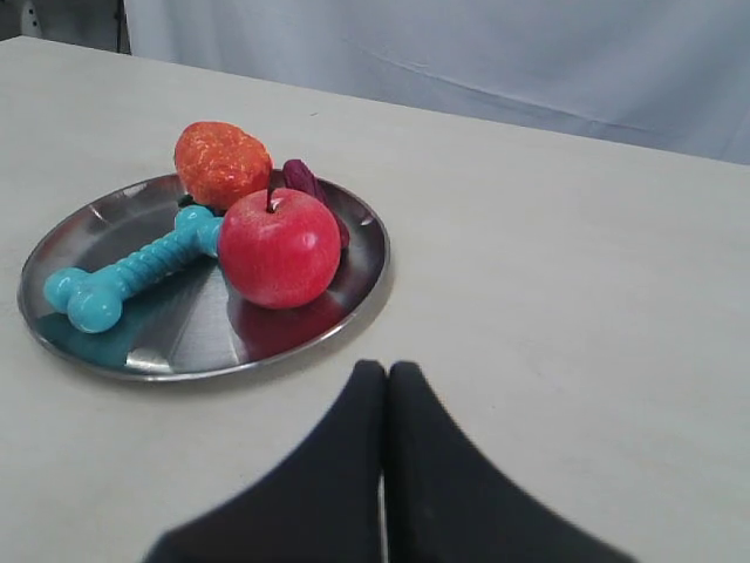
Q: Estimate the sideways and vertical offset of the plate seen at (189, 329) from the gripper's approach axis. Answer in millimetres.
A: left 122 millimetres, down 107 millimetres
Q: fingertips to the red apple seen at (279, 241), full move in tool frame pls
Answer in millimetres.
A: left 59 millimetres, down 44 millimetres, forward 245 millimetres
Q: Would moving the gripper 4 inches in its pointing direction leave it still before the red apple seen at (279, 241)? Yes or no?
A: yes
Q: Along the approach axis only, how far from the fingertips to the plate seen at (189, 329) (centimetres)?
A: 24.8 centimetres
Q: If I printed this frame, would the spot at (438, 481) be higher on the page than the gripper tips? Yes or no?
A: no
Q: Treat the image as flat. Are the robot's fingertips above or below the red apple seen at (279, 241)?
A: below
